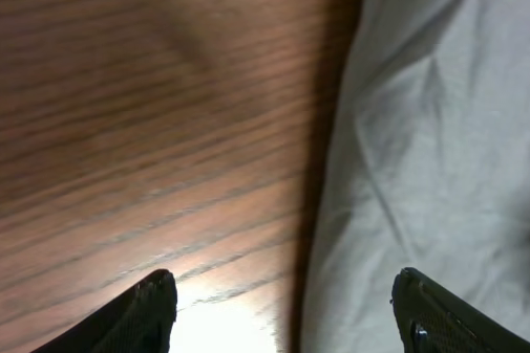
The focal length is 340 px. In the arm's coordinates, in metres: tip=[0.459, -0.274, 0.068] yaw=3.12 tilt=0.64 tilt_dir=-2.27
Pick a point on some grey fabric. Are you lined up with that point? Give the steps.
Grey fabric: pixel (483, 51)
Going straight down, the gripper lands at: (217, 239)
Error right in the image ≈ 0.178 m
Error up in the image ≈ 0.117 m
Image right, in the arm's axes = (cos(yaw), sin(yaw)) = (cos(3.12), sin(3.12)) = (-1.000, 0.022)
Image up, in the arm's axes = (-sin(yaw), cos(yaw)) = (-0.022, -1.000)
Move = error right × image right + error up × image up = 0.178 × (-1.000, 0.022) + 0.117 × (-0.022, -1.000) = (-0.181, -0.113) m
Target = tip + move = (0.459, -0.274) + (-0.181, -0.113) = (0.278, -0.387) m
Distance to move = √((-0.181)² + (-0.113)²) = 0.213 m
Lined up (within 0.02 m)? 0.213 ≥ 0.02, so no
